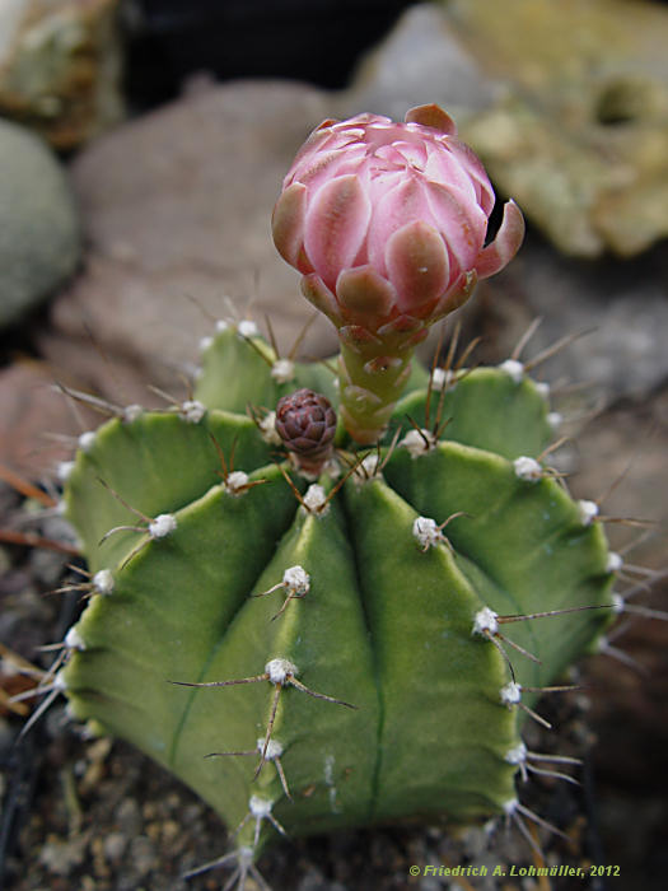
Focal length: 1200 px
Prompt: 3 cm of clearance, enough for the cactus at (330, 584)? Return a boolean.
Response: False

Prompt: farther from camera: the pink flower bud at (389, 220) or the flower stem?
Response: The flower stem.

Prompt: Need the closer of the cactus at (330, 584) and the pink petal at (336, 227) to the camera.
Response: The pink petal.

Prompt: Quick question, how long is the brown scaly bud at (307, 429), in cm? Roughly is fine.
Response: 1 cm.

